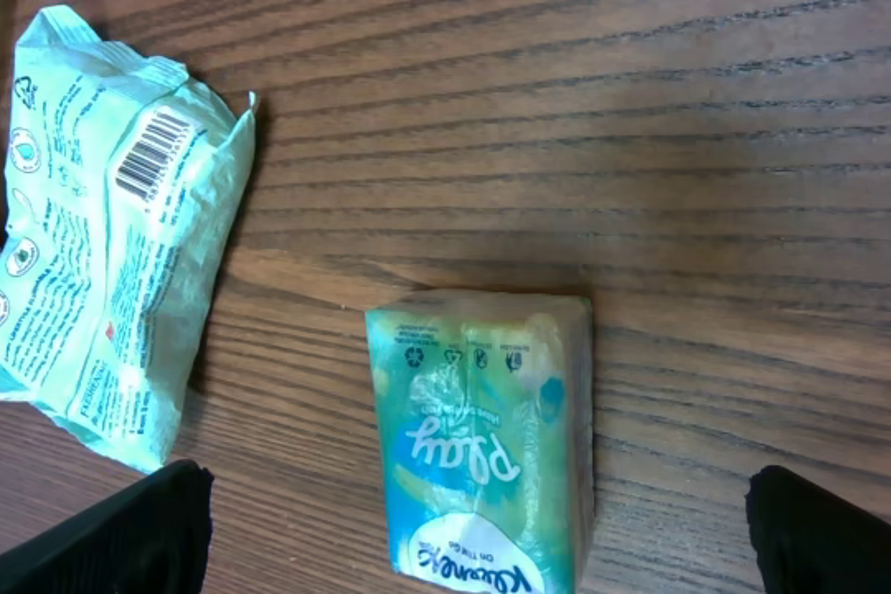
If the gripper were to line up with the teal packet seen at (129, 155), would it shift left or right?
left
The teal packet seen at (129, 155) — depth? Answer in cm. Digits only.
14.2
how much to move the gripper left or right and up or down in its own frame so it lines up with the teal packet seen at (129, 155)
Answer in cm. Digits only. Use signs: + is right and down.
[-9.8, -4.6]
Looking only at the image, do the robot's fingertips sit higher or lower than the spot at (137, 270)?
lower
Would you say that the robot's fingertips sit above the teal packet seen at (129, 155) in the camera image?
no
